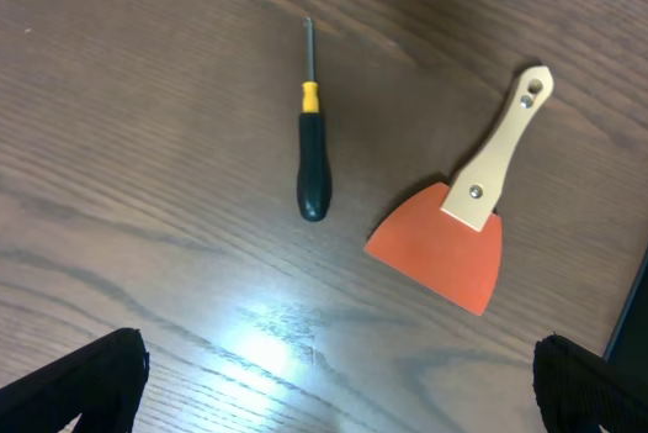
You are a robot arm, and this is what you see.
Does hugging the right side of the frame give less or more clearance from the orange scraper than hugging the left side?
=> less
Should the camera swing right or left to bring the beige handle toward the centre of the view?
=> right
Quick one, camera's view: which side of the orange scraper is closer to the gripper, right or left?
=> left
